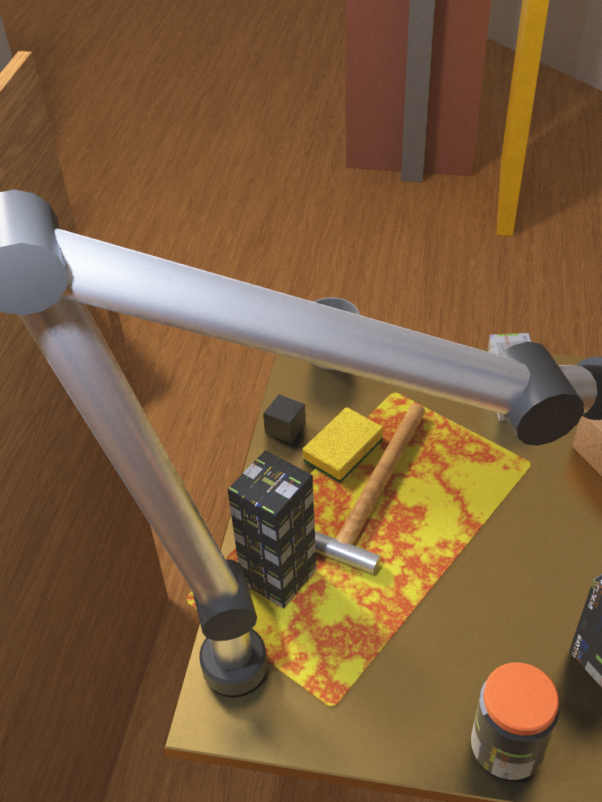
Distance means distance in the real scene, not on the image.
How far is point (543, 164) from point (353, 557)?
2.766m

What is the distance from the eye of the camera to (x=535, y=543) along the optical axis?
50.58 inches

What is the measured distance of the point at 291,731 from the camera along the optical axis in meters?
1.112

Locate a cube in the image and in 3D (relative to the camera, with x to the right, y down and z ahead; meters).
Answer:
(284, 418), at (-0.024, 0.026, 1.399)

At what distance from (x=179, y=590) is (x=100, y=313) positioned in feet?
3.685

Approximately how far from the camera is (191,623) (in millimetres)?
2289

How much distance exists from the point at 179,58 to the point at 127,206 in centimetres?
117.8

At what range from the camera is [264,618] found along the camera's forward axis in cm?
121.6

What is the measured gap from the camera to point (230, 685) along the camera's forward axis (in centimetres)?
112.1

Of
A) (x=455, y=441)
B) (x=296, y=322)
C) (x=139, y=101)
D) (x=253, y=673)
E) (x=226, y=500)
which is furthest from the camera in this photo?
(x=139, y=101)

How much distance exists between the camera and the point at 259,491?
1105 mm

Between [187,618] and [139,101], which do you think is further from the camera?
[139,101]

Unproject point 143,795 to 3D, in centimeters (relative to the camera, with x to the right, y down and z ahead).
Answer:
(-33.4, 83.8, 200.4)

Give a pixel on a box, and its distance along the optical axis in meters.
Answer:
[274, 527], 1.098 meters

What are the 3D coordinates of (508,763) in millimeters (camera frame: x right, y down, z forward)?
(226, 395, 1029)

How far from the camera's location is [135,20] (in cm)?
463.1

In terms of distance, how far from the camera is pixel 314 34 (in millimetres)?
4463

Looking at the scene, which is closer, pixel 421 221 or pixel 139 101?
pixel 421 221
